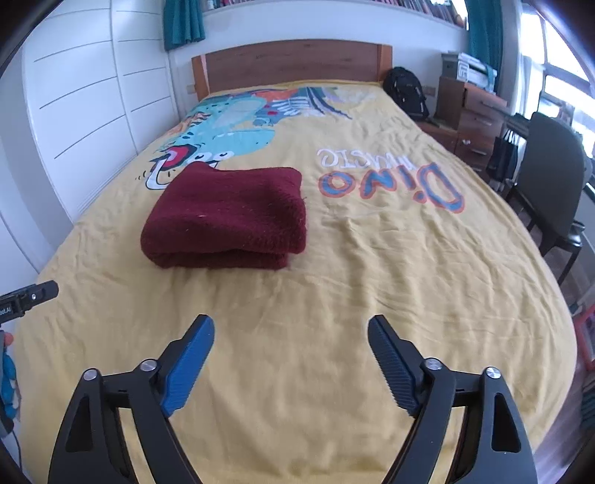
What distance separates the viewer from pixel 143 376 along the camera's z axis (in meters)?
0.061

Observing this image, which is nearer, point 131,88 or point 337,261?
point 337,261

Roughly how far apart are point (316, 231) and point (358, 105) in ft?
3.702

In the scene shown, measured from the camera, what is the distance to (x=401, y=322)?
0.858 ft

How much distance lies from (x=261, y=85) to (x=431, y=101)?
151.7cm

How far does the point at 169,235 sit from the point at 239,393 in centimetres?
23.3

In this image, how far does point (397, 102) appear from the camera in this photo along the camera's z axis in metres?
1.287

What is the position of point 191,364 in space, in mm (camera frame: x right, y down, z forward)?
(-43, 47, 82)

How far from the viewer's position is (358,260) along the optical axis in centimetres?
33.3

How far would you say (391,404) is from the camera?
198 mm

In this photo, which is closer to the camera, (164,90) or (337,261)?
(337,261)

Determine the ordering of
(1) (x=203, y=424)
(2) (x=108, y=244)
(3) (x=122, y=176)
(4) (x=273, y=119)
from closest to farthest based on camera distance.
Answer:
(1) (x=203, y=424) → (2) (x=108, y=244) → (3) (x=122, y=176) → (4) (x=273, y=119)

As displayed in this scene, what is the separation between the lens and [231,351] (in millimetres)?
253

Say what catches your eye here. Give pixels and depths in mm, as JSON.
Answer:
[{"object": "yellow cover", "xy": [334, 279], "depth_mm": 316}, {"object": "fuzzy dark red knit", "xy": [227, 219], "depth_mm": 312}]

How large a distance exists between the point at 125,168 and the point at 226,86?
128.8 cm

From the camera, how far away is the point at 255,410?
0.669 ft

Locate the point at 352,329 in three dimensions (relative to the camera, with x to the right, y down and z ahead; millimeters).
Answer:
(73, 93, 265)

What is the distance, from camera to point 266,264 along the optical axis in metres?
0.335
